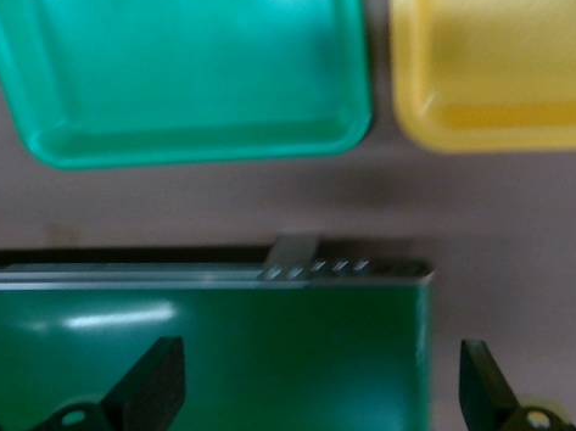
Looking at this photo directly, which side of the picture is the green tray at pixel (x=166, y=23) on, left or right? left
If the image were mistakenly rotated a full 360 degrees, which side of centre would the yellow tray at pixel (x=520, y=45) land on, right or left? right
